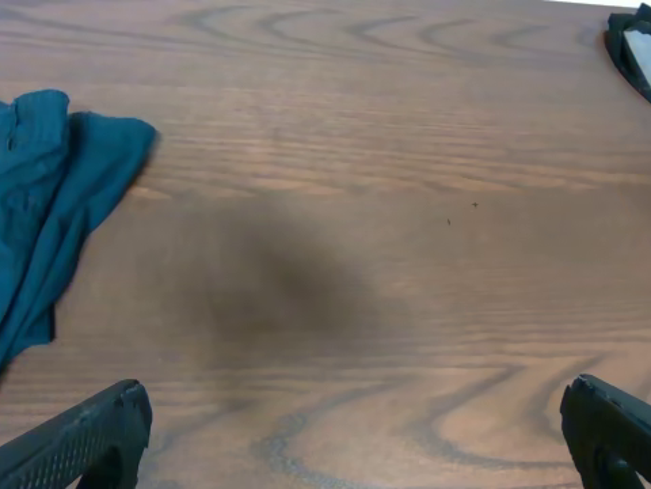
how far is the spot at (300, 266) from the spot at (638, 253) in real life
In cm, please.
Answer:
~34 cm
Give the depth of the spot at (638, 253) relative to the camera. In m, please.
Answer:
~0.43 m
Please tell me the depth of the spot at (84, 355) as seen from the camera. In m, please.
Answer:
~0.33 m
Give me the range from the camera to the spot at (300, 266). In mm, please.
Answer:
~382 mm
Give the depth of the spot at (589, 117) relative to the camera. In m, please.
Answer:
~0.52 m
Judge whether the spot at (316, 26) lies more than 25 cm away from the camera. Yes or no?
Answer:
yes
